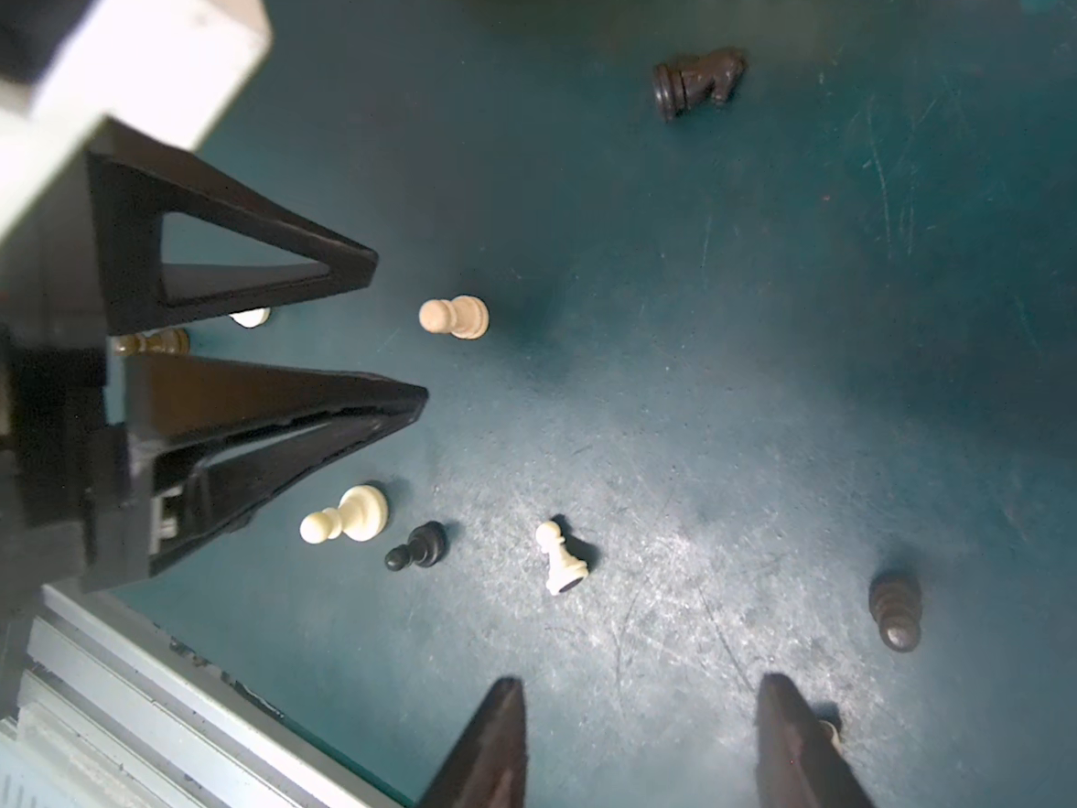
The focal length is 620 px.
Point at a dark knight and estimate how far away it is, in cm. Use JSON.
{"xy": [695, 82], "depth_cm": 21.4}
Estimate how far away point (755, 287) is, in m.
0.218
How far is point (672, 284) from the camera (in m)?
0.227
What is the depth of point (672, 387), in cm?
22.7
